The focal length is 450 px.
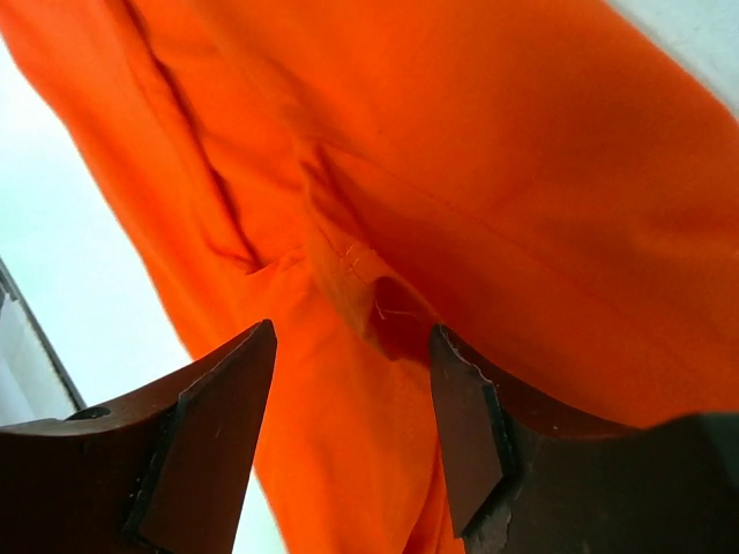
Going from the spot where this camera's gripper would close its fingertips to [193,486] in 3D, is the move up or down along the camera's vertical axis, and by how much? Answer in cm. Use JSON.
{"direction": "down", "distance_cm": 2.0}

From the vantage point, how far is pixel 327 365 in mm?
198

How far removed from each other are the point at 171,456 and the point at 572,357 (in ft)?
0.380

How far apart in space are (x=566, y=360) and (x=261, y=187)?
141mm

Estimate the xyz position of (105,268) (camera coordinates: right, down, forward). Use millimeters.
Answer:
(-175, -10, 296)

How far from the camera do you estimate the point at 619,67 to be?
12.2cm

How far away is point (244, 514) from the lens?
274 mm

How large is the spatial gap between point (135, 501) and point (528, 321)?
119 millimetres

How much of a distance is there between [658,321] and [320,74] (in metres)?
0.140

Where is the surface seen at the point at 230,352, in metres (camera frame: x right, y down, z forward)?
(-0.035, 0.017, 0.113)

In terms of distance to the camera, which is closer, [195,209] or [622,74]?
[622,74]

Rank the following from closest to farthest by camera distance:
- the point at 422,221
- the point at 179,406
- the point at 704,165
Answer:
the point at 179,406
the point at 704,165
the point at 422,221

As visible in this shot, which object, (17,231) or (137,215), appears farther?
(17,231)

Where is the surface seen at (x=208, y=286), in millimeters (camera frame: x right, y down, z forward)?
(-83, 1, 232)

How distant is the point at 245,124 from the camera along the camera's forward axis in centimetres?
19.7

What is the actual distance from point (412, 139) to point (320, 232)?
48 millimetres

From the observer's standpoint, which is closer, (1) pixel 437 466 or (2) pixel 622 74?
(2) pixel 622 74

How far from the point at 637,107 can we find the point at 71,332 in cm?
38.8

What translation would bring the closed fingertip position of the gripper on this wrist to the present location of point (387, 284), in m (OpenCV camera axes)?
(0.013, -0.016, 0.014)

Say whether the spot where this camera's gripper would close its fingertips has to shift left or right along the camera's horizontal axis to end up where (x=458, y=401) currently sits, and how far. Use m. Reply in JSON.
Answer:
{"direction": "right", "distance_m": 0.027}

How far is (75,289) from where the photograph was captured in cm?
32.5

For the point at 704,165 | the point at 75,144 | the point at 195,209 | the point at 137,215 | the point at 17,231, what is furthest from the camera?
the point at 17,231

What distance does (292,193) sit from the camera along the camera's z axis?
0.628 feet

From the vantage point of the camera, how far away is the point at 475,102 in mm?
140

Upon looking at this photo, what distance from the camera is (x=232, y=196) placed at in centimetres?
21.1

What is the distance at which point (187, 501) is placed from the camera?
79mm

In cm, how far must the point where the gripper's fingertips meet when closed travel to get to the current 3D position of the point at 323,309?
4.5
